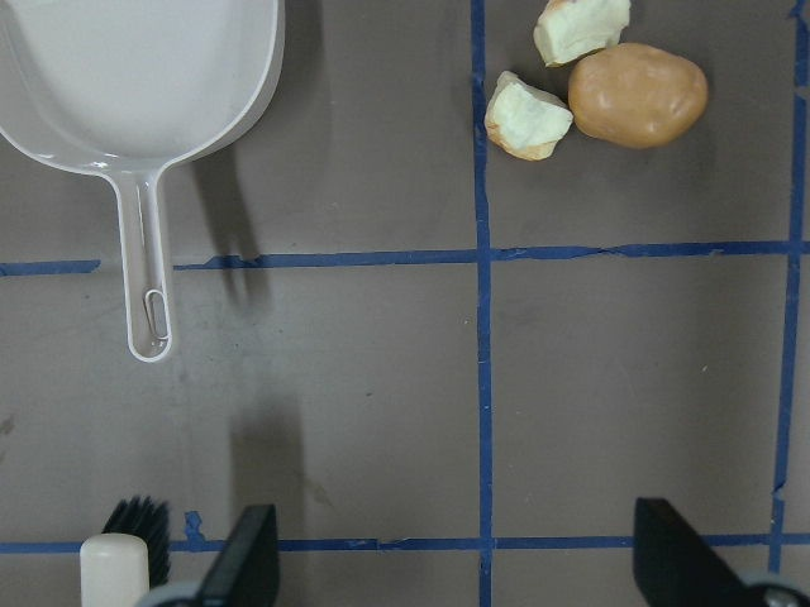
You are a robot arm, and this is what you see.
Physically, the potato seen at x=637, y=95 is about 93 mm in length.
